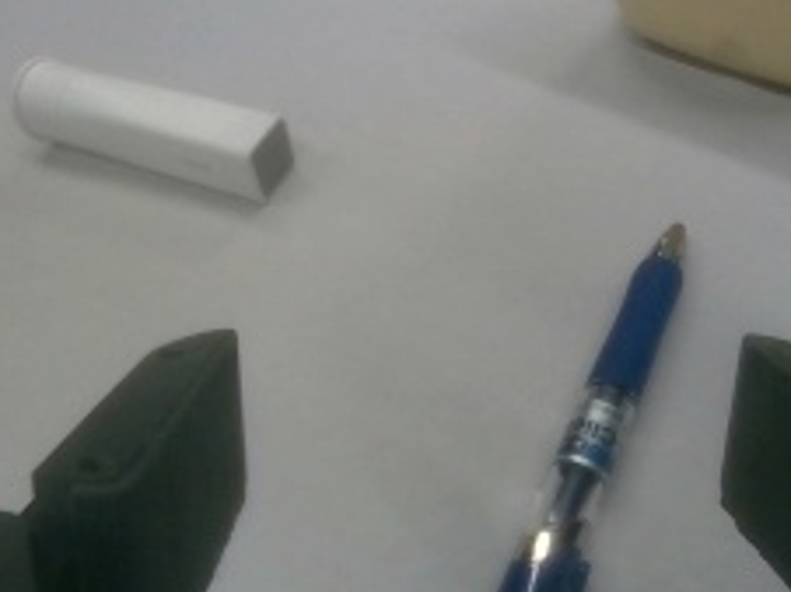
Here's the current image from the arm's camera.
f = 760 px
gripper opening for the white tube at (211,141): 23 mm.
